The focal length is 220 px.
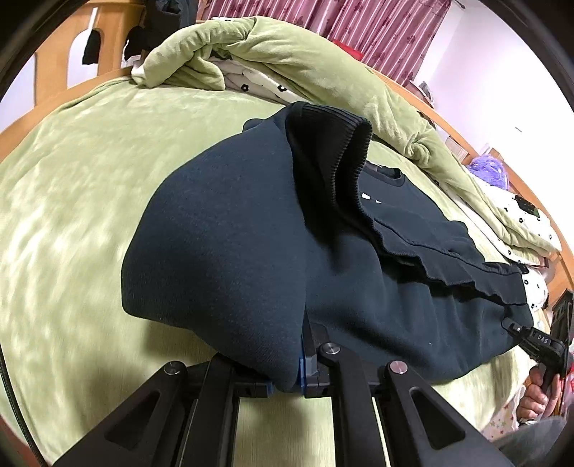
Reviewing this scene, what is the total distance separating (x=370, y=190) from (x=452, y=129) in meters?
1.188

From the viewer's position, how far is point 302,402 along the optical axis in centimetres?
11.8

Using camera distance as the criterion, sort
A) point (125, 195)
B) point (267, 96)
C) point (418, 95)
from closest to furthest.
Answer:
point (125, 195), point (267, 96), point (418, 95)

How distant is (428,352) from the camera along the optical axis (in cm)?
14.7

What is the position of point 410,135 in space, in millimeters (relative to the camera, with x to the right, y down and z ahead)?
(424, -381, 573)

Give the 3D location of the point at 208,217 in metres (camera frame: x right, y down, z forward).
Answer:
(-0.025, -0.011, 0.070)

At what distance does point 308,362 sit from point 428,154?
31.99 inches

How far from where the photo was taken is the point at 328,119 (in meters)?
0.107

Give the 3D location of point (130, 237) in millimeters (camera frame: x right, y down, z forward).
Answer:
(-126, -11, 150)

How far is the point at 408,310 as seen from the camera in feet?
0.560

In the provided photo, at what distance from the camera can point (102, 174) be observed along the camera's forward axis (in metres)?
0.178

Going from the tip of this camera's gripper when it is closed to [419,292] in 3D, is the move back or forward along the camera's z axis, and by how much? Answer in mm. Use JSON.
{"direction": "forward", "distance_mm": 54}

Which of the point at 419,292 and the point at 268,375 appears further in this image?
the point at 419,292

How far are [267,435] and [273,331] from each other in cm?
8.9

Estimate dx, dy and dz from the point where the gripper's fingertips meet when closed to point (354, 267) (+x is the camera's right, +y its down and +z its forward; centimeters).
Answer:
(5.1, -2.3, 2.0)

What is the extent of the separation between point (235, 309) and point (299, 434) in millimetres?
107

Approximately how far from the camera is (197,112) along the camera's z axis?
0.338 meters

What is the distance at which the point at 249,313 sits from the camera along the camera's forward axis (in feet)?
0.219

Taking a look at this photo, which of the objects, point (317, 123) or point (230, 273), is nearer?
point (230, 273)

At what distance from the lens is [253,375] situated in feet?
0.226

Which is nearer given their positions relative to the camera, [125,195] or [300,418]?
[300,418]

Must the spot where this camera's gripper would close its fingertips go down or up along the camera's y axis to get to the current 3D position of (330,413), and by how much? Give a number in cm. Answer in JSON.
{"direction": "down", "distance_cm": 7.6}

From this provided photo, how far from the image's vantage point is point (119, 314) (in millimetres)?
112

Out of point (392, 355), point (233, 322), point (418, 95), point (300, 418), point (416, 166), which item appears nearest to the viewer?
point (233, 322)

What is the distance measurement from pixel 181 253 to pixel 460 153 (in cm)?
174.3

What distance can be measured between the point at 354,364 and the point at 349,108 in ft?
2.076

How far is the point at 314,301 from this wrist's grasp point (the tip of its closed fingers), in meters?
0.022
